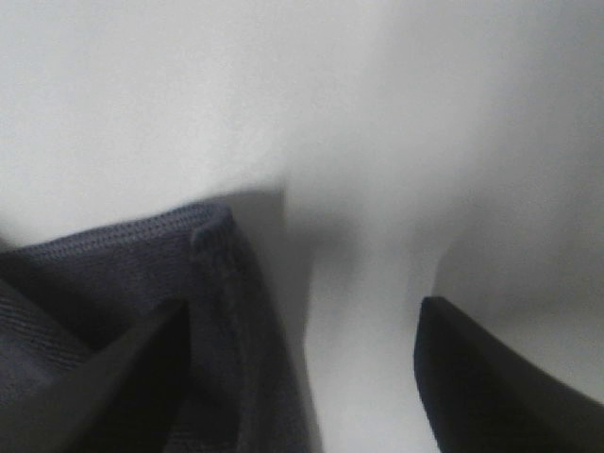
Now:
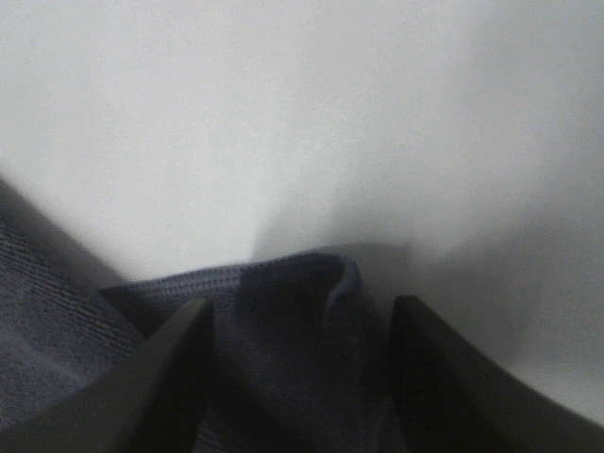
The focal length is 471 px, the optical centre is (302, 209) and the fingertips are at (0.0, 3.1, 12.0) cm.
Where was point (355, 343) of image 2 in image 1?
[226, 277]
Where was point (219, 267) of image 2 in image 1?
[106, 226]
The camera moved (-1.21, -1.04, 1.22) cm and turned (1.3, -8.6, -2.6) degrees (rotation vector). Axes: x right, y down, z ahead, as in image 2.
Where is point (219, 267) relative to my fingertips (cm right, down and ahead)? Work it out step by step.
Match in image 1: (106, 226)
Lens distortion: small
Corrected for the turn = (106, 226) rotated by (-1.3, 8.6, 2.6) degrees = (184, 229)
Parallax in y = 229 − 267 = -38 px
Pixels from centre = 229 − 209 = 20 px
Depth = (focal length × move down − pixels from centre × move ahead) / parallax = (471 × (-1.04) − 20 × 1.22) / (-38) = (-489.84 − 24.4) / (-38) = -514.24 / (-38) = 13.5 cm
Right of the camera = (x − centre x) × depth / focal length = (219 − 302) × 13.5 / 471 = -2.4 cm
Down from the camera = (y − centre y) × depth / focal length = (267 − 209) × 13.5 / 471 = 1.7 cm
Offset = (right, down, depth) − fingertips = (-2.4, 1.7, 13.5) − (0.0, 3.1, 12.0) = (-2.4, -1.4, 1.5) cm
Would the fingertips close on that exact spot? no
